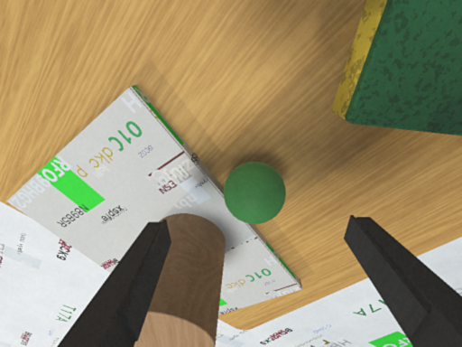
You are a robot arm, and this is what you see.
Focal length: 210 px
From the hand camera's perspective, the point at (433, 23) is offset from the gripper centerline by 85 millimeters up.
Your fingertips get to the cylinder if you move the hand 37 millimeters left, 37 millimeters down and 5 millimeters back.
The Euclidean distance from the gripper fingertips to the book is 95 millimeters.
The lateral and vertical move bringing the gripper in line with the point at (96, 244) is 133 millimeters left and 71 millimeters down.
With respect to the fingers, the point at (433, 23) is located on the right.
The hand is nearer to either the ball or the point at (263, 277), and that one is the ball.
